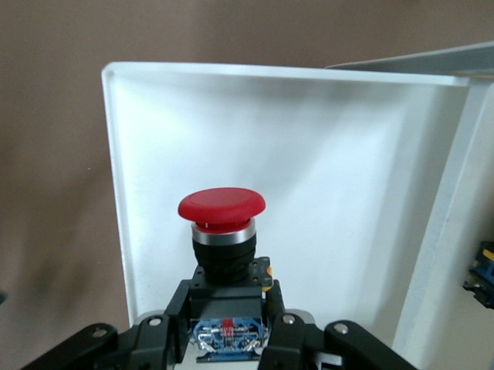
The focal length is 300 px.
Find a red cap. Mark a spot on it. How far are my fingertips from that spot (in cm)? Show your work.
Where the fingertips would meet: pixel (229, 294), depth ~ 16.4 cm
Red cap: pixel (220, 210), depth ~ 12.7 cm
Forward = object depth - fingertip depth = 12.7 - 16.4 = -3.7 cm
Right of the fingertips ~ -0.1 cm
Down from the fingertips ~ -5.0 cm
Total distance = sqrt(forward**2 + right**2 + down**2) = sqrt((-3.7)**2 + (-0.1)**2 + (-5.0)**2) = 6.2 cm
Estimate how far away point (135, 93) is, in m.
0.189
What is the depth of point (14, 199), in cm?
36.1
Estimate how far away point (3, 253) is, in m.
0.385
